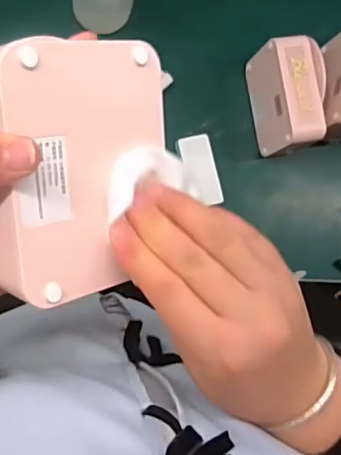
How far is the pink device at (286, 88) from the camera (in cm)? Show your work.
Opposite edges: (285, 36), (285, 152)
Real size ~ 14.4 cm
Size in the image = 152 - 36 = 116 px
Focal length ~ 520 px
Distance = focal length * real size / size in the image = 520 * 14.4 / 116 = 64.6 cm
